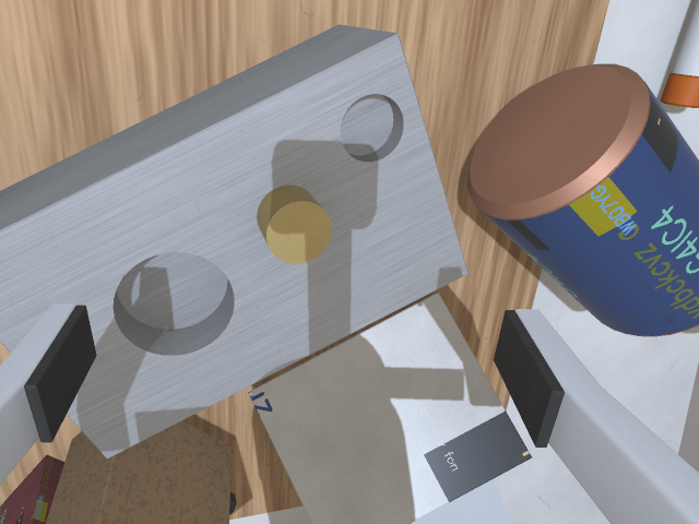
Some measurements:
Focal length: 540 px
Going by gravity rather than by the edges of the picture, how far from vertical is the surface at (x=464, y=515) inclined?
90 deg
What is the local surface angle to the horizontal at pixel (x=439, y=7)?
0 deg
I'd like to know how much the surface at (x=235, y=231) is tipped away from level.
0 deg
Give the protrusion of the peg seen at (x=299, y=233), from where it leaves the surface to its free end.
16 millimetres
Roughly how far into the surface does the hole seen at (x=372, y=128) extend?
8 millimetres
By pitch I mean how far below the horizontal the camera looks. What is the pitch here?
58 deg
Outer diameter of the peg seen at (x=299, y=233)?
21 millimetres
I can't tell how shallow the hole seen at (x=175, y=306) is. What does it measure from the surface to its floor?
17 millimetres
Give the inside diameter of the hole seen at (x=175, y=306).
40 millimetres
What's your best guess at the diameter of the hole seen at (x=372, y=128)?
22 millimetres
